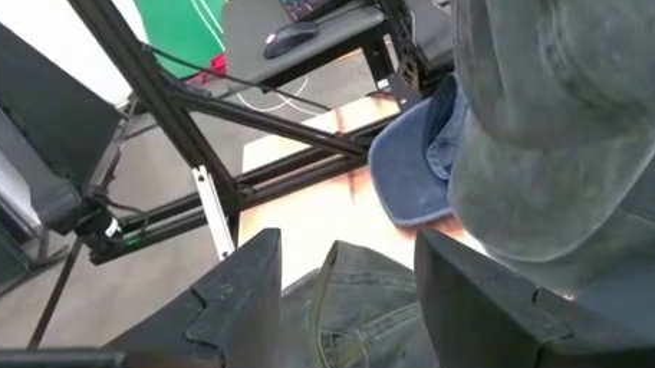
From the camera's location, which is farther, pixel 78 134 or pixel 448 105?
pixel 78 134

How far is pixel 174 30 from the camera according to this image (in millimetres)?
3352

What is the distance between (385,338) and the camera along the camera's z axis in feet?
1.57

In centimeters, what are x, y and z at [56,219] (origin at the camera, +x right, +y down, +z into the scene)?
(-42.4, 5.5, 71.2)

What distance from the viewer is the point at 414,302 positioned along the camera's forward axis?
497 mm

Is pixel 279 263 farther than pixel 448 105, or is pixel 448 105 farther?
pixel 448 105

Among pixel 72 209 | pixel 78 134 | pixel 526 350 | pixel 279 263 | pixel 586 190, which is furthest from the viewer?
pixel 78 134

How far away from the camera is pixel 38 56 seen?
114.38 inches

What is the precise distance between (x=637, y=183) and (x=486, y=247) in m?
0.10

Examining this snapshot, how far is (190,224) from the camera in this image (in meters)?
0.77

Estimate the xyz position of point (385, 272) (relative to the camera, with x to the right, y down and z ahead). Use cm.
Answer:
(6.4, 9.8, 52.6)

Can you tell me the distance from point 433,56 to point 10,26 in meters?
3.22

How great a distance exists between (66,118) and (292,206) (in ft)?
9.31

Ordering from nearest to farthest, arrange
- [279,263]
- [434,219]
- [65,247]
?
[279,263]
[434,219]
[65,247]

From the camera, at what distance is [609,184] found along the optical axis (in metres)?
0.26

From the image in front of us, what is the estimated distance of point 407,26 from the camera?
0.60 metres

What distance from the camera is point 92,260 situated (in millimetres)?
798

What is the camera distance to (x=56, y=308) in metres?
2.24

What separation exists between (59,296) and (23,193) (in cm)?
87.7

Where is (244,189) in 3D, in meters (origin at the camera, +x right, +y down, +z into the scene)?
(-0.135, 0.008, 0.758)

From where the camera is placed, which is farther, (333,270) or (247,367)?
(333,270)

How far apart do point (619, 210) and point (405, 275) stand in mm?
281

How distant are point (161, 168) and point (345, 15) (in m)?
2.13
